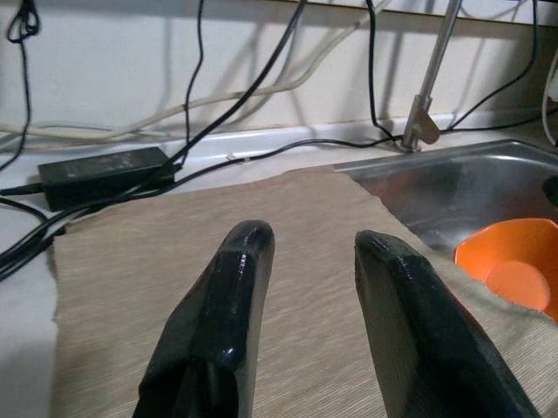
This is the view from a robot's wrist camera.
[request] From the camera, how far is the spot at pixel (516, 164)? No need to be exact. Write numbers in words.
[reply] Sixty-five centimetres
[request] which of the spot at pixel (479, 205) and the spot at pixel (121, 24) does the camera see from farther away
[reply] The spot at pixel (479, 205)
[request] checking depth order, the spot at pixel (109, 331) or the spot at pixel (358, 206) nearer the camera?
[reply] The spot at pixel (109, 331)
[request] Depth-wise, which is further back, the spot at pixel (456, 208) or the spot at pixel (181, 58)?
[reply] The spot at pixel (456, 208)
